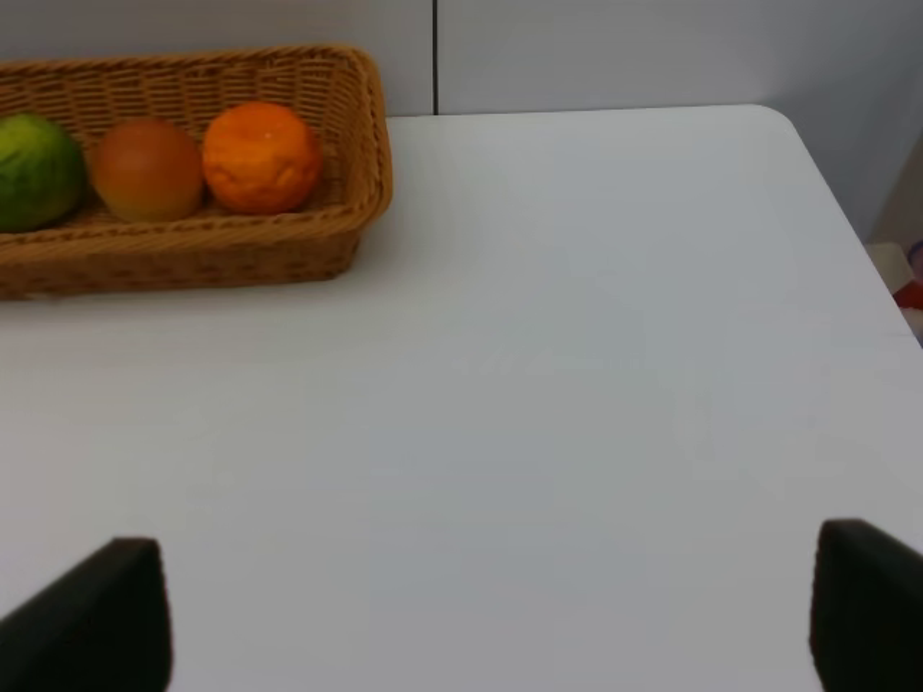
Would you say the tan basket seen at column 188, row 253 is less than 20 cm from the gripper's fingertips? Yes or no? No.
